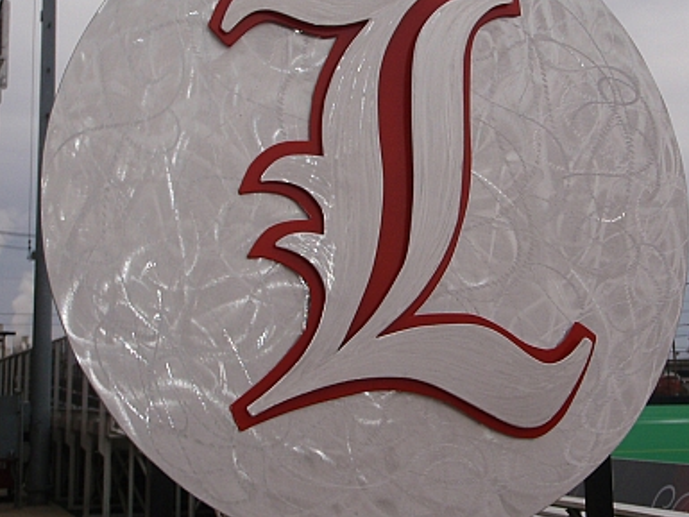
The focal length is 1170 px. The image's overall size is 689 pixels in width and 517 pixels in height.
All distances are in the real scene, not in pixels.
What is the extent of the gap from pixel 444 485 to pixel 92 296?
888mm

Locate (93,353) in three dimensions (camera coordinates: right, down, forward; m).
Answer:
(-0.51, 0.19, 2.45)

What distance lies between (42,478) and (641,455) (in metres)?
9.33

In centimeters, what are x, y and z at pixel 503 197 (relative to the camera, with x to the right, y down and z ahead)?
(38, -14, 275)

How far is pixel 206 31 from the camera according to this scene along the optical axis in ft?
8.38

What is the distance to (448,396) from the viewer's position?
105 inches

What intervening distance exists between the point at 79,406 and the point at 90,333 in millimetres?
12959

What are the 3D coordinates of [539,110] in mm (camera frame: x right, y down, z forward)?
(474, -360, 2800)

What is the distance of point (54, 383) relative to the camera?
17047mm

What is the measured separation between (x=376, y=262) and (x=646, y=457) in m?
16.7

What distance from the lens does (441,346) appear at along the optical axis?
104 inches

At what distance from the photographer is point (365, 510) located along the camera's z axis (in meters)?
2.61

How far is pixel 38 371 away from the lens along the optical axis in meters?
15.6

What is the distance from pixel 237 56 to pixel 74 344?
2.30ft

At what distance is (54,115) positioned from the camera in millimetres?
2494

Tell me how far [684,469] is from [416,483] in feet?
24.7

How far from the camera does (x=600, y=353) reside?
2821 mm

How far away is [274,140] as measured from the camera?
8.42 ft
